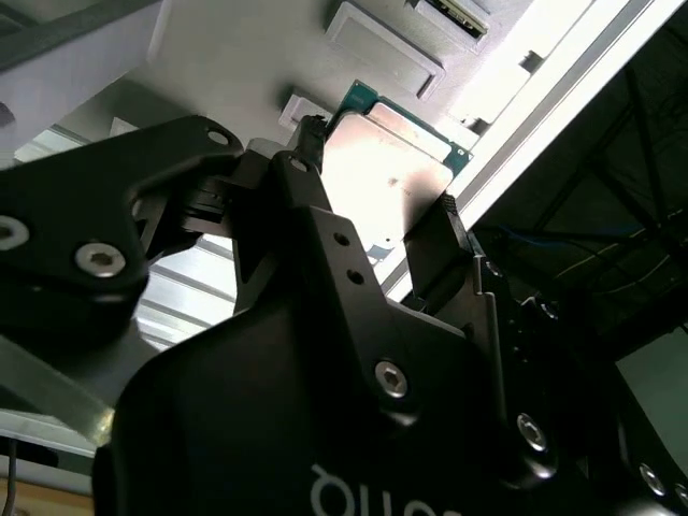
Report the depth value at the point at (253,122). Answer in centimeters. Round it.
It's about 23cm away.
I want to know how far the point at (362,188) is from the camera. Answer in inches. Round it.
Looks like 6in.
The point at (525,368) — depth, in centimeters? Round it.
9cm, roughly.
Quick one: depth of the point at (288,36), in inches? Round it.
8in or so.
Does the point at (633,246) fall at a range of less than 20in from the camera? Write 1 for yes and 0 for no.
0
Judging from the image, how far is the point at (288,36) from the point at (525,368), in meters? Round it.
About 0.18m, straight-line.
